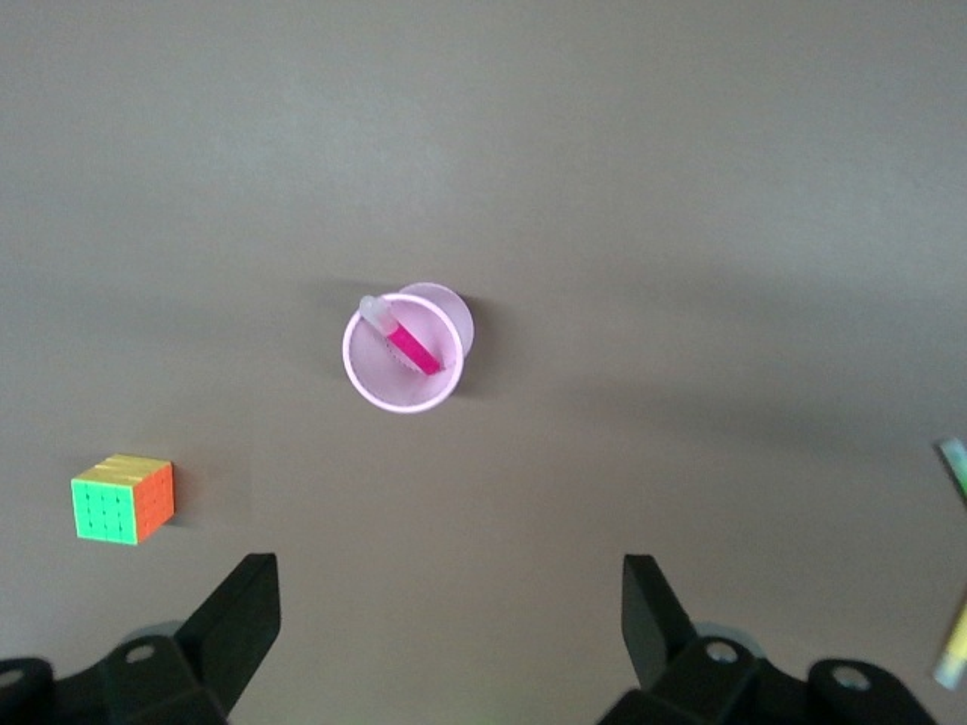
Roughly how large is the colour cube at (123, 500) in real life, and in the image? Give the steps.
Physical size ≈ 8.7 cm
Edges: (123, 455), (123, 544)
Apparent size = 544 - 455 = 89 px
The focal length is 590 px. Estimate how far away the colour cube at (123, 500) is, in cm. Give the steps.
Distance = focal length · physical size / apparent size = 590 · 8.7 / 89 = 57.7 cm
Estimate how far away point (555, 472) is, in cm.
54.8
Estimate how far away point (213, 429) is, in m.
0.569
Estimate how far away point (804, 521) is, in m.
0.540
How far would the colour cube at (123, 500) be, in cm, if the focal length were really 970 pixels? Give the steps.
Distance = focal length · physical size / apparent size = 970 · 8.7 / 89 = 94.8 cm
